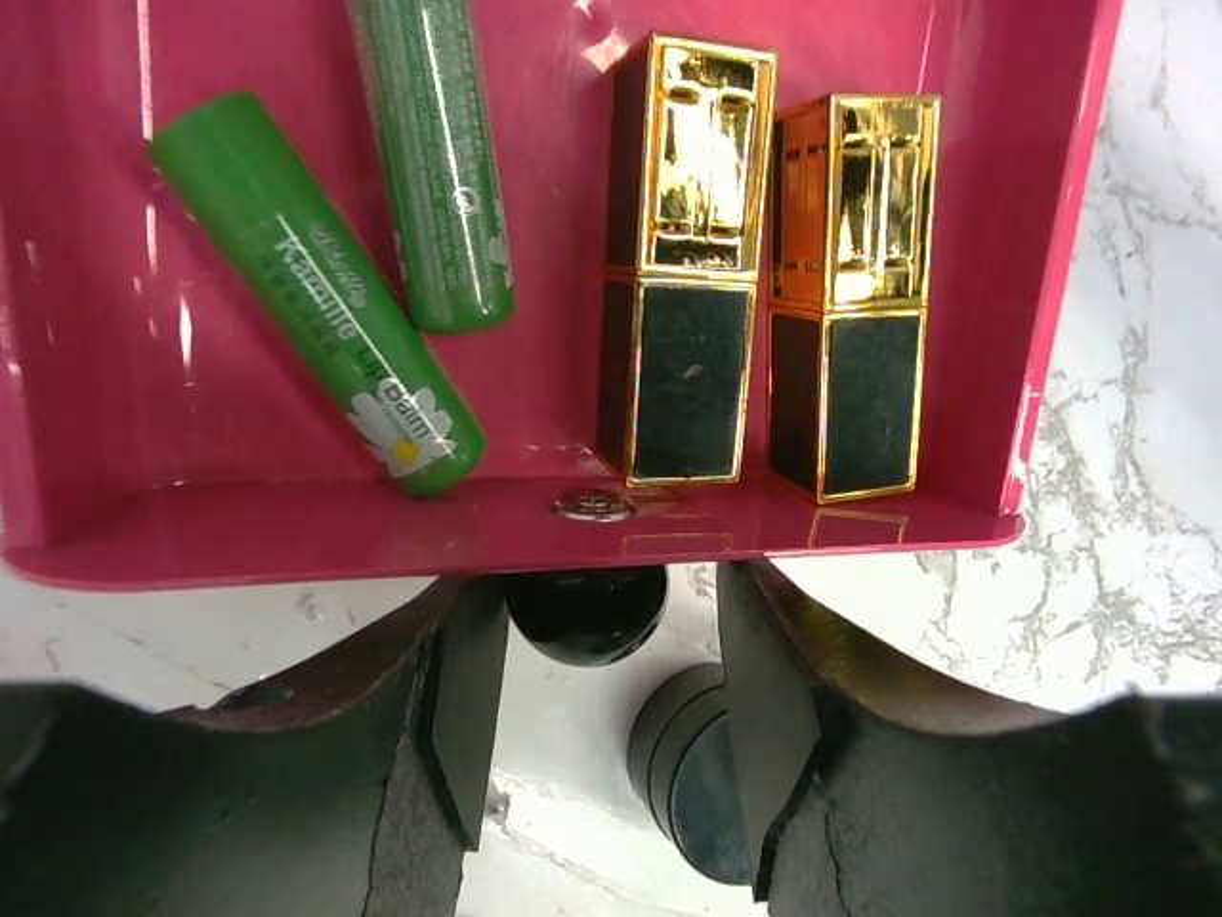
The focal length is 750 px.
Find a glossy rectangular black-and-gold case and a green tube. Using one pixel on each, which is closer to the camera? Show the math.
Glossy rectangular black-and-gold case: at (854, 157), depth ≈ 13.2 cm
Green tube: at (226, 157), depth ≈ 10.8 cm
Compare the depths: 10.8 < 13.2
Closer: green tube
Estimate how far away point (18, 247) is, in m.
0.098
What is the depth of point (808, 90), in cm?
14.6
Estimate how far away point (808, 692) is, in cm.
8.0
